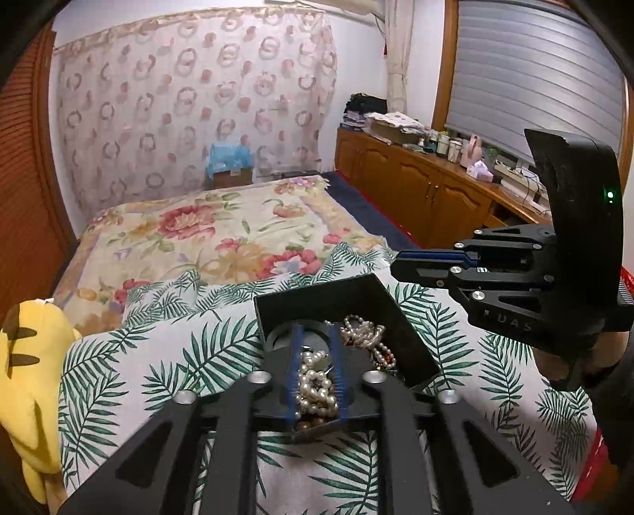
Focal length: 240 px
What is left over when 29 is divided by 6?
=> 5
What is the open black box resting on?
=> a leaf-patterned cloth
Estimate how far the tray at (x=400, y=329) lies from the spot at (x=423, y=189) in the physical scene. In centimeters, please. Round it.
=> 142
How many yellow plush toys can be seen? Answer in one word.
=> One
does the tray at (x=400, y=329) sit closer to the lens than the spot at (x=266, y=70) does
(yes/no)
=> Yes
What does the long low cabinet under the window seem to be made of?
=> wood
